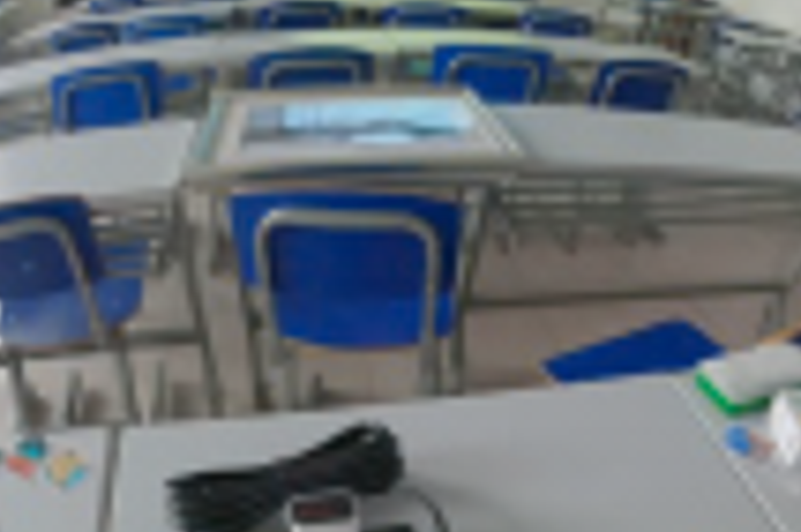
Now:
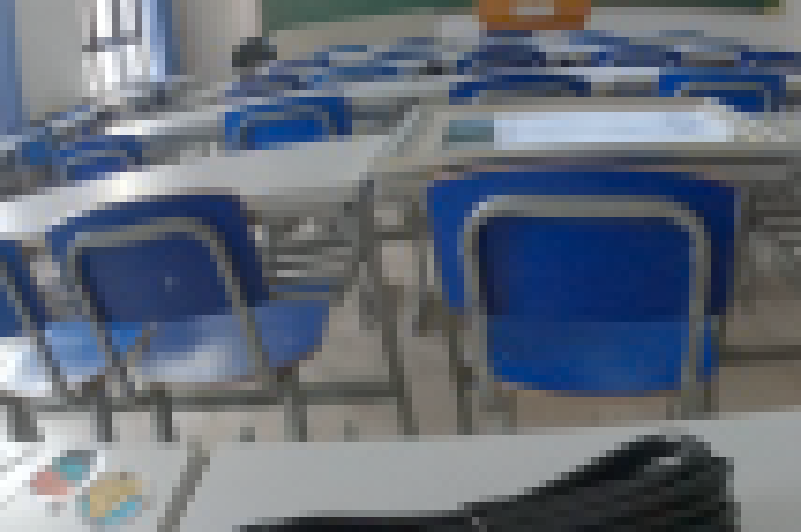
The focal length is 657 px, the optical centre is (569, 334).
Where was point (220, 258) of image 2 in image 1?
[69, 247]
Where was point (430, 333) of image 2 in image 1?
[223, 273]
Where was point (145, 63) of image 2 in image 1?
out of view
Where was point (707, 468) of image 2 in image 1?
[386, 442]
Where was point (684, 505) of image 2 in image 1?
[374, 462]
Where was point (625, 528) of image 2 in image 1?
[346, 474]
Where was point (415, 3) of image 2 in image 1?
out of view
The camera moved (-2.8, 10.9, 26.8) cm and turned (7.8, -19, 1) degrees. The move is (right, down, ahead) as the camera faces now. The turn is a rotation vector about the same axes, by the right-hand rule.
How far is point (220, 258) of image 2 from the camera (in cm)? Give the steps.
Same point in image 1: (69, 247)
Lens distortion: too large to triangulate
Estimated depth: about 82.7 cm
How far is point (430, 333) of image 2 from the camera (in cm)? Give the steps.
Same point in image 1: (223, 273)
Lens distortion: too large to triangulate
Estimated depth: about 208.1 cm
